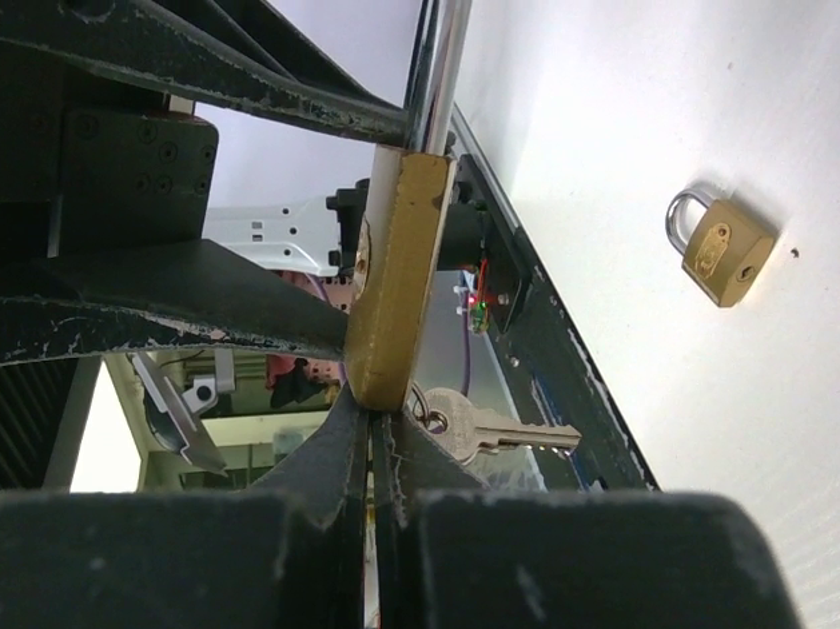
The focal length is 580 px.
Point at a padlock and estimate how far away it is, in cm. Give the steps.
Position in the image: (728, 247)
Opposite edges: (685, 270), (743, 211)
Size in pixels = √((743 − 685)² + (270 − 211)²) = 83 px
Real size ≈ 3.6 cm
Depth = focal length × real size ÷ size in pixels = 580 × 3.6 ÷ 83 = 25.2 cm
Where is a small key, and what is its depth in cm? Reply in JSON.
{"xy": [477, 430], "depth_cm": 14.2}
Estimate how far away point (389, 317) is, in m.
0.109
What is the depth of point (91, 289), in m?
0.139
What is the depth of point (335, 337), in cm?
15.3
